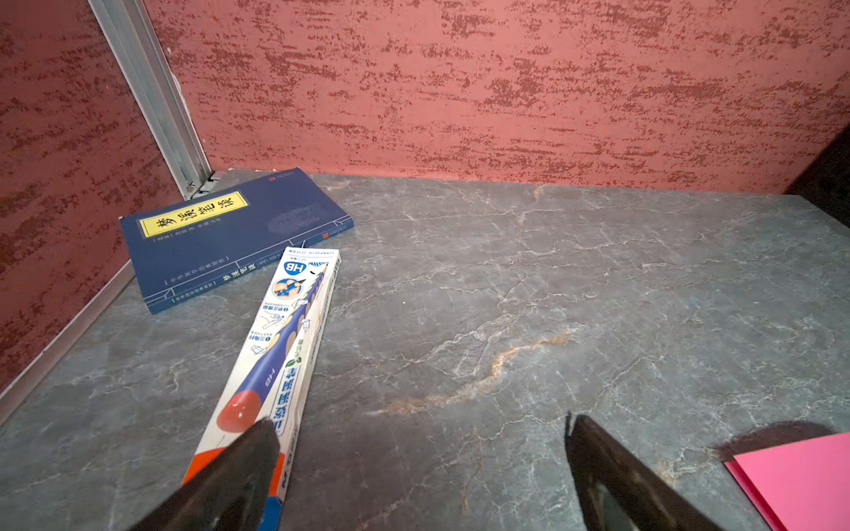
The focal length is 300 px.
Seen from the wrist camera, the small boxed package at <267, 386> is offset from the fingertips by 4 in to the left.
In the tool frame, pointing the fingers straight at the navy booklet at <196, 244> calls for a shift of 8 in to the left and 1 in down.
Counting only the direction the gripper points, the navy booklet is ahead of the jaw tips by 8 in.
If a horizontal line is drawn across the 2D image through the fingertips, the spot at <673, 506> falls below it.
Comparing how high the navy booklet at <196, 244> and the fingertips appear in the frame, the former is higher.
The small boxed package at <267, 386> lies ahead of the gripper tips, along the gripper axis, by 3 in.
